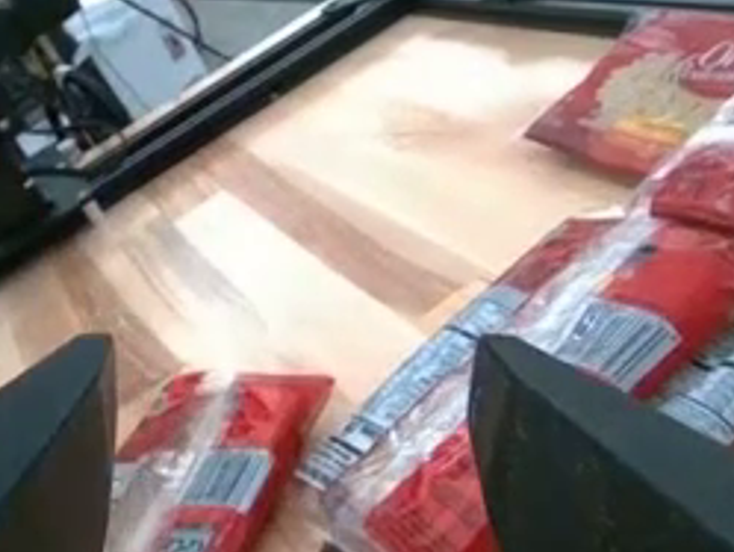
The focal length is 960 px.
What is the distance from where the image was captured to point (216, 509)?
0.34m

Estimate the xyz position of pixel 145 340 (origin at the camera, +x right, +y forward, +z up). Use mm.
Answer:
(-121, 510, -35)

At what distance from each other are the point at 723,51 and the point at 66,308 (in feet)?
1.29

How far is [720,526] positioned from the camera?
70mm

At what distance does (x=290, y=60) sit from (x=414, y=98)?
0.17m

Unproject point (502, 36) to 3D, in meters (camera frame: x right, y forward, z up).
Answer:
(0.089, 0.659, 0.163)

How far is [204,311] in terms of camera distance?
1.670 feet

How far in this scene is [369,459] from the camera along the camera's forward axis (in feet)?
1.03

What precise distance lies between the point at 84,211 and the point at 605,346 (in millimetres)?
491

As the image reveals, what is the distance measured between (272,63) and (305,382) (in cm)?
45.4

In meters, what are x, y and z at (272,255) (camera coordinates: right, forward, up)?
(-0.054, 0.529, 0.012)

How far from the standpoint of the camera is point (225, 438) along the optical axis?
1.218 feet

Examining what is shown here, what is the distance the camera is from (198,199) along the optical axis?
2.104 ft

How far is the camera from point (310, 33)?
0.79 metres

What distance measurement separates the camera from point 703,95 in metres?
0.43

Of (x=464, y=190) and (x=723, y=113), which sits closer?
(x=723, y=113)

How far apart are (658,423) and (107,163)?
694 mm

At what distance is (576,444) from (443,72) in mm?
582

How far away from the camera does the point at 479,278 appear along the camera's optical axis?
427 millimetres
